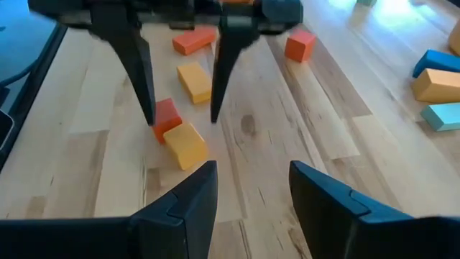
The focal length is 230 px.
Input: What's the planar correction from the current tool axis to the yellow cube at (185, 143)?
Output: 5.6 centimeters to the left; 3.4 centimeters down
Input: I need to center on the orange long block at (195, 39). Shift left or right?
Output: Left
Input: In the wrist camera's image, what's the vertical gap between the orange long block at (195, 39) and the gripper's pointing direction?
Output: 6.0 centimeters up
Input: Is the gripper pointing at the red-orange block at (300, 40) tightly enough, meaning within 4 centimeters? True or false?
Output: False
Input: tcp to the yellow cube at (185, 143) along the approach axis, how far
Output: Around 10.6 centimeters
